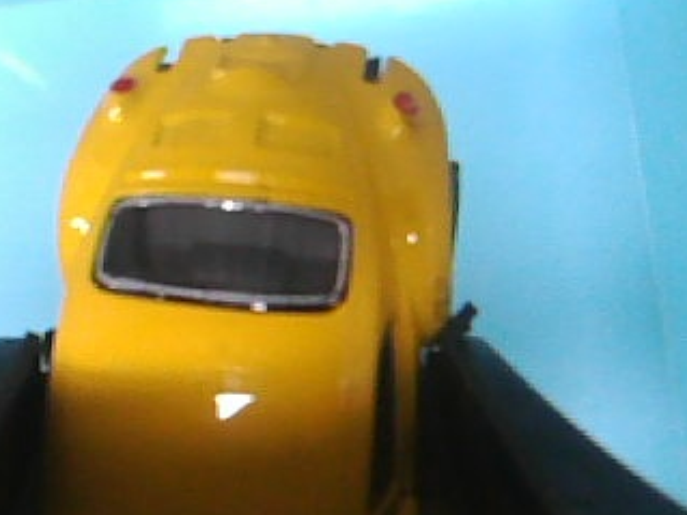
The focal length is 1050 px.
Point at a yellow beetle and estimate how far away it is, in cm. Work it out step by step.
Location: (259, 201)
Edge pixels: (53, 374), (415, 394)
Span in pixels = √((415 − 53)² + (394 − 374)²) = 363 px
Actual span ≈ 3.8 cm
Depth = focal length × actual span ÷ span in pixels = 1050 × 3.8 ÷ 363 = 11.0 cm
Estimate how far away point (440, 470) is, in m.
0.108
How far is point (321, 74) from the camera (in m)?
0.118
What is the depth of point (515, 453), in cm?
8.9
